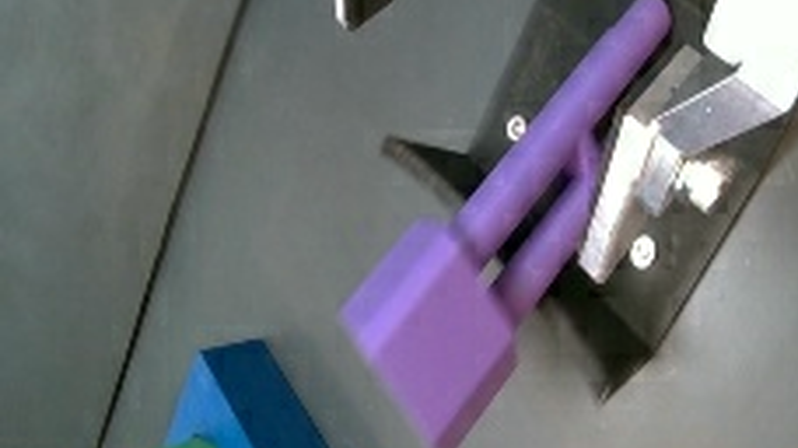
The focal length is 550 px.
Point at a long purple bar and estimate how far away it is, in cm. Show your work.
Location: (488, 222)
Opposite edges: (466, 247), (663, 1)
Size in the image = √((663 - 466)² + (247 - 1)²) = 315 px
Real size ≈ 10.7 cm
Distance from the camera = focal length × real size / size in the image = 550 × 10.7 / 315 = 18.7 cm
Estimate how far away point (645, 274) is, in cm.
24.3
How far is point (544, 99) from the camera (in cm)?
27.1
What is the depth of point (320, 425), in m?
0.360
